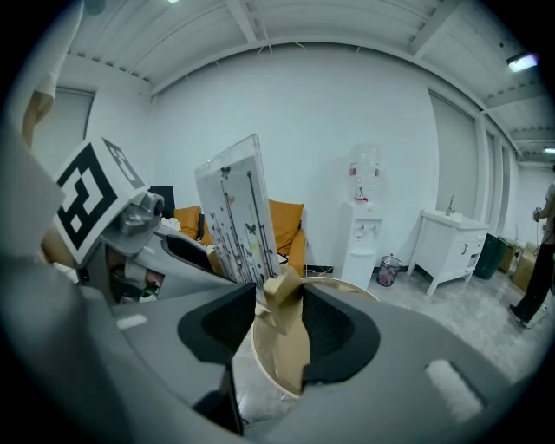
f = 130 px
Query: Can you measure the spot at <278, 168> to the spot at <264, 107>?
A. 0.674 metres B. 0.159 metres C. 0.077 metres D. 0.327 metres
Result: A
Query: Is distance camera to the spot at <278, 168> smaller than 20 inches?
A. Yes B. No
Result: B
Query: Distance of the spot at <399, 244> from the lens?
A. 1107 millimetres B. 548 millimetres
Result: A
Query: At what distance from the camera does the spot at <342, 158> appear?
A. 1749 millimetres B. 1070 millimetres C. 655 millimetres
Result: B
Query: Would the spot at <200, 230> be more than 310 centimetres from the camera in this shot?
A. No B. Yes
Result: A
